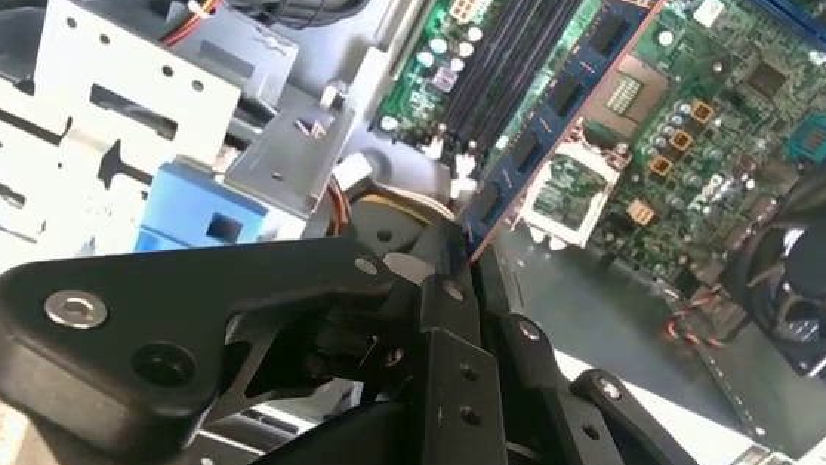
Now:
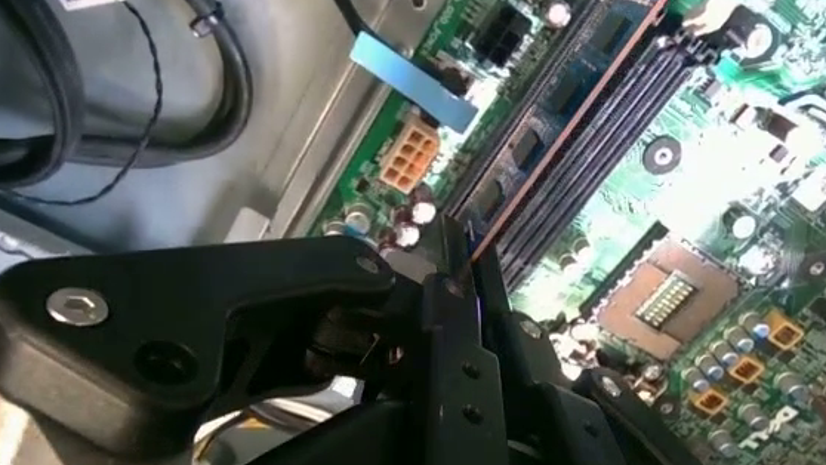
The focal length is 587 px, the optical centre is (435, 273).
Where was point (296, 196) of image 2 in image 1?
[401, 37]
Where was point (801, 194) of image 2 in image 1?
[699, 16]
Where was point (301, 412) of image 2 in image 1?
[401, 192]
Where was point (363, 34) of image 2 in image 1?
out of view
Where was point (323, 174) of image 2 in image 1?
[415, 24]
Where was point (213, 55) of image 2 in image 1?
out of view
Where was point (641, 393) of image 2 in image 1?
[615, 161]
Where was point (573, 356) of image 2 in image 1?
[570, 135]
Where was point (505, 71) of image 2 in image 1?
out of view
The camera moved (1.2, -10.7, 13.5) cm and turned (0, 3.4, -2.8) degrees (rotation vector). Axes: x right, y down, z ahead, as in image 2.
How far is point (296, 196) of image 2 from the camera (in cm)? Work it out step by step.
Same point in image 1: (401, 37)
Lens distortion: small
Corrected for the turn = (401, 37) rotated by (0, -3.4, 2.8) degrees = (378, 34)
Disparity in y = 34 - 196 = -162 px
Pixels from centre = 34 - 273 = -239 px
Depth = (focal length * move down - pixels from centre * move ahead) / disparity = (587 * (-10.7) - (-239) * 13.5) / (-162) = (-6280.9 - (-3226.5)) / (-162) = -3054.4 / (-162) = 18.9 cm
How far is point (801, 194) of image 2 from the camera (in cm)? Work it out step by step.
Same point in image 1: (699, 16)
Lens distortion: small
Corrected for the turn = (699, 16) rotated by (0, -3.4, 2.8) degrees = (670, 34)
Disparity in y = 34 - 194 = -160 px
Pixels from centre = 34 - 273 = -239 px
Depth = (focal length * move down - pixels from centre * move ahead) / disparity = (587 * (-10.7) - (-239) * 13.5) / (-160) = (-6280.9 - (-3226.5)) / (-160) = -3054.4 / (-160) = 19.1 cm
